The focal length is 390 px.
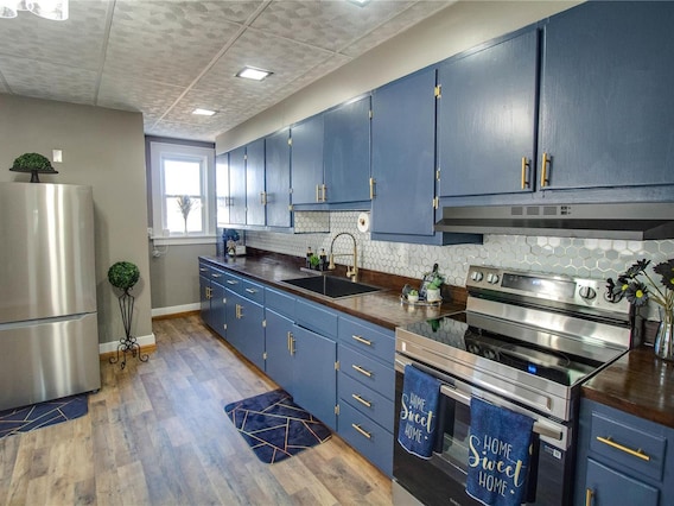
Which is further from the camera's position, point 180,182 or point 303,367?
point 180,182

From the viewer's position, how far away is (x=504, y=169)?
176cm

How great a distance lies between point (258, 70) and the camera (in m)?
2.90

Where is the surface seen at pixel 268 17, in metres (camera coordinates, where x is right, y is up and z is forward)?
(-0.37, 1.29, 2.11)

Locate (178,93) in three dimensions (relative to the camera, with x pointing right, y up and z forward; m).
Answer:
(-1.39, 1.40, 3.37)

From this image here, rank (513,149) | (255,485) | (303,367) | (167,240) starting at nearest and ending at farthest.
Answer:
(513,149) < (255,485) < (303,367) < (167,240)

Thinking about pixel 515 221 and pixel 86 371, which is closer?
pixel 515 221

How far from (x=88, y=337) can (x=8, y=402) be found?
667 millimetres

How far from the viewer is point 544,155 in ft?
5.30

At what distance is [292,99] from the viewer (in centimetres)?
348

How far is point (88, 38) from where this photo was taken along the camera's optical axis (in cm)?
230

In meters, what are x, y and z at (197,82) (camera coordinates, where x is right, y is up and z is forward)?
(-1.13, 1.37, 3.10)

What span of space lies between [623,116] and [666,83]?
0.14 metres

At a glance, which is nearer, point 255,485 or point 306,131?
point 255,485

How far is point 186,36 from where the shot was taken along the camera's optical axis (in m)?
2.30

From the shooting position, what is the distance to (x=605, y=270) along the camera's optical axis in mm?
1735

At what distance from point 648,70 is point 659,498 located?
53.0 inches

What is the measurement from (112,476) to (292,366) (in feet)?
4.14

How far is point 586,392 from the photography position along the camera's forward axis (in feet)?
4.08

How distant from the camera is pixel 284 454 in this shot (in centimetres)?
237

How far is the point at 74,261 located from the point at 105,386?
1120mm

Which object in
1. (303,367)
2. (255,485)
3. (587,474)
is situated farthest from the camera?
(303,367)

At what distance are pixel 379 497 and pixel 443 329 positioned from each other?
0.97 m
